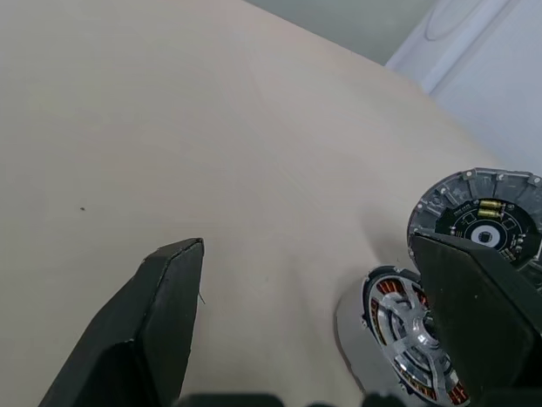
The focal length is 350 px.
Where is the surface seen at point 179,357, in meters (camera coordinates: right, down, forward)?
(-0.020, 0.034, 0.076)

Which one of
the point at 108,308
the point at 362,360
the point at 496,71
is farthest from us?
the point at 496,71

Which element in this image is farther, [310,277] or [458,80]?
[458,80]

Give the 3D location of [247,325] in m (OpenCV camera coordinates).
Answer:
(-0.011, 0.059, 0.166)

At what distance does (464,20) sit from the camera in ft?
3.083

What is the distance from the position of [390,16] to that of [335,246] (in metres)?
0.948

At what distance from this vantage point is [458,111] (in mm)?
977

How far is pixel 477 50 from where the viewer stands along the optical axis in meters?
0.944

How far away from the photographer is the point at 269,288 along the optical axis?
19.0cm

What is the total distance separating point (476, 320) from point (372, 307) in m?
0.122

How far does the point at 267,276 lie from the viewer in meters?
0.194

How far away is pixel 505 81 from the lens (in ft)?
2.937

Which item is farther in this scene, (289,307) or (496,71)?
(496,71)

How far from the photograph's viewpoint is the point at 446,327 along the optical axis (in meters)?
0.084

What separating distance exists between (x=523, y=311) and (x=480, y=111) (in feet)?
3.457

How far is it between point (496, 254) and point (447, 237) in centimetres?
1.7

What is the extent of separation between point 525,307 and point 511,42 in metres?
1.098

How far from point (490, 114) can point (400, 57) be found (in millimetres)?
320

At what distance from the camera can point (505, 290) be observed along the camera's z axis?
0.216 ft

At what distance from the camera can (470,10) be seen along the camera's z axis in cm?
92.9

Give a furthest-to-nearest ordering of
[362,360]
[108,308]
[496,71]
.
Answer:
[496,71]
[362,360]
[108,308]

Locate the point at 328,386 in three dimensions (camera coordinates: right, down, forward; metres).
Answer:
(0.028, 0.090, 0.168)

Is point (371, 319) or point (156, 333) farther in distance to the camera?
point (371, 319)
